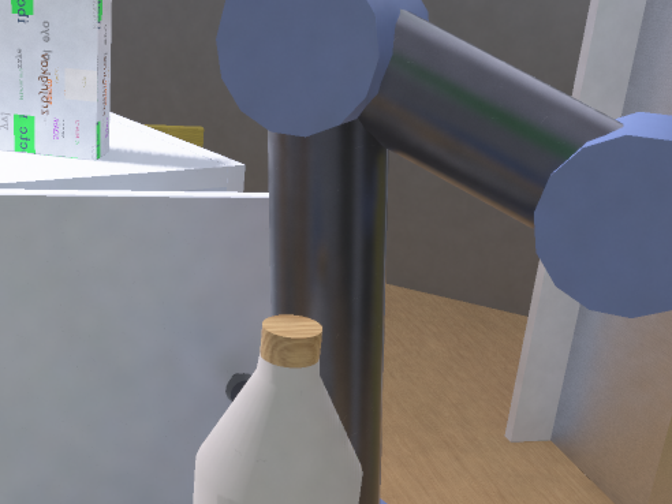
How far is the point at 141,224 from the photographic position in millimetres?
674

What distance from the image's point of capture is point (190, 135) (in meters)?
1.515

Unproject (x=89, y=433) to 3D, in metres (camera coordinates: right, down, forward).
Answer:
(-0.199, 0.146, 0.713)

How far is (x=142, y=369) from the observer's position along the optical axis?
711mm

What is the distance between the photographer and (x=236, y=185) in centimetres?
80.0

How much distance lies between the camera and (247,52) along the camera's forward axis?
481 millimetres

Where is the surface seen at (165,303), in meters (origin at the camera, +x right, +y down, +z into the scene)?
(-0.133, 0.040, 0.700)

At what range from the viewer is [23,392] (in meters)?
0.684

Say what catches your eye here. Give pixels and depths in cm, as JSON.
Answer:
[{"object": "box", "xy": [49, 44], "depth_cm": 73.4}]

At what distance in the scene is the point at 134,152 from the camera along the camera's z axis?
2.647 feet

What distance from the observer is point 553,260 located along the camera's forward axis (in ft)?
1.539

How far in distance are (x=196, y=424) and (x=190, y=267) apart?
0.139 meters
